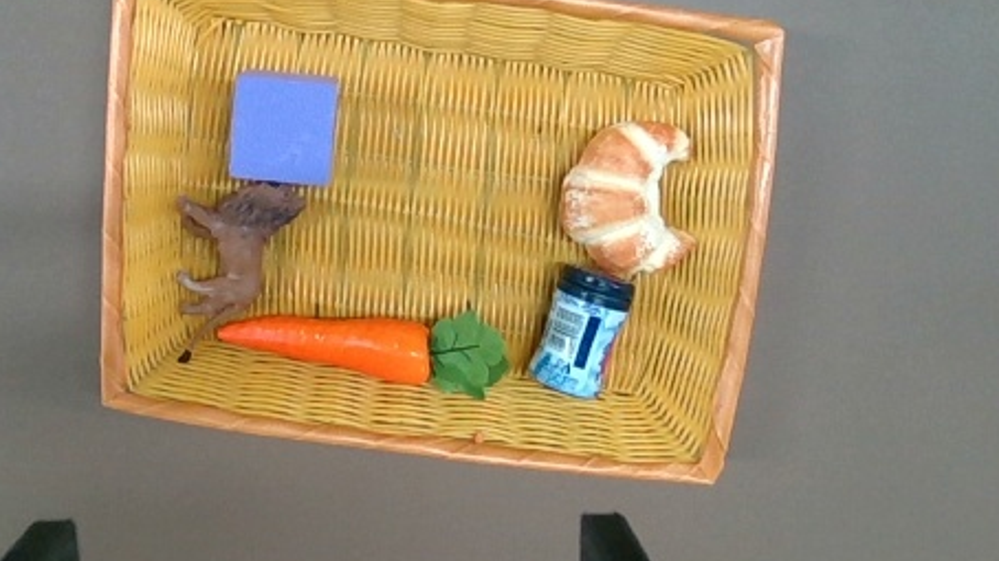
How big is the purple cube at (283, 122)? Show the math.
Actual span ≈ 6.2 cm
Edges: (279, 180), (287, 75)
Apparent span = √((287 - 279)² + (180 - 75)²) = 105 px
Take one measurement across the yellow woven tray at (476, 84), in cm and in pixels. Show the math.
Actual span ≈ 38.9 cm
Edges: (106, 176), (759, 257)
Apparent span = √((759 - 106)² + (257 - 176)²) = 658 px
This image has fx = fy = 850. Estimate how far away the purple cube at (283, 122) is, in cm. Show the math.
Distance from the camera = focal length × actual span / apparent span = 850 × 6.2 / 105 = 50.2 cm
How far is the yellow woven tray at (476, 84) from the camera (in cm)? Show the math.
Distance from the camera = focal length × actual span / apparent span = 850 × 38.9 / 658 = 50.3 cm
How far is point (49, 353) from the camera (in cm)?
57.9
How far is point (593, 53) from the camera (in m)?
0.528
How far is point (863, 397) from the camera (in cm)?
57.9
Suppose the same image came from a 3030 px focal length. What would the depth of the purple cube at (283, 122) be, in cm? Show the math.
Distance from the camera = focal length × actual span / apparent span = 3030 × 6.2 / 105 = 178.9 cm
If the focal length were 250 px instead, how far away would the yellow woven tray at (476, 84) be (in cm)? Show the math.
Distance from the camera = focal length × actual span / apparent span = 250 × 38.9 / 658 = 14.8 cm
